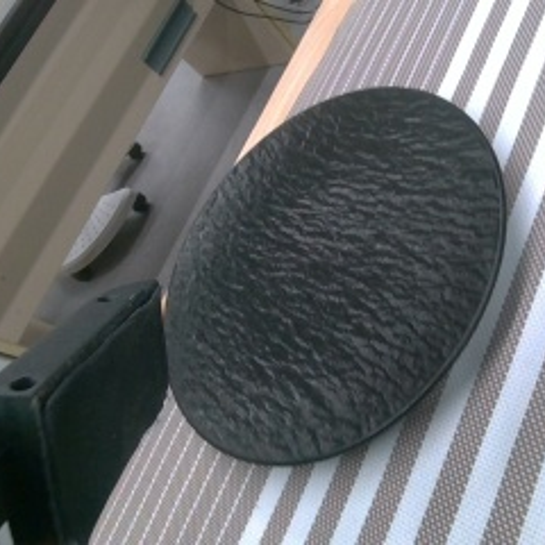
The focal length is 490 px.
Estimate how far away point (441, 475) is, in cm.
18.9
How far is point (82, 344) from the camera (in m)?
0.070
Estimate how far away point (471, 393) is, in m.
0.196
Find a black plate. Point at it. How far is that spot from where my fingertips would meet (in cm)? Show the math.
Where the fingertips would meet: at (367, 304), depth ≈ 11.4 cm
Black plate: at (337, 269), depth ≈ 25.5 cm
Ahead = object depth - fingertip depth = 25.5 - 11.4 = 14.1 cm
Right of the fingertips ≈ -0.4 cm
Down from the fingertips ≈ -0.9 cm
Straight-line distance = √(ahead² + right² + down²) = √(14.1² + (-0.4)² + (-0.9)²) = 14.1 cm
